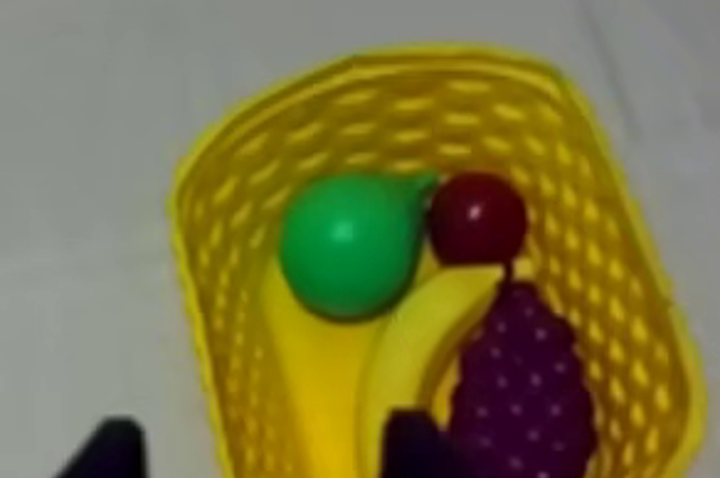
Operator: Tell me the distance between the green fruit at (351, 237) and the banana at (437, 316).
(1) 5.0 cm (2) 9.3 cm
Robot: 1
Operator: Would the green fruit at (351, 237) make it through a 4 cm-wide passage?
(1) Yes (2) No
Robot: 2
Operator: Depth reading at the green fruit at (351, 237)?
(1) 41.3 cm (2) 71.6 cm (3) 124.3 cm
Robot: 1
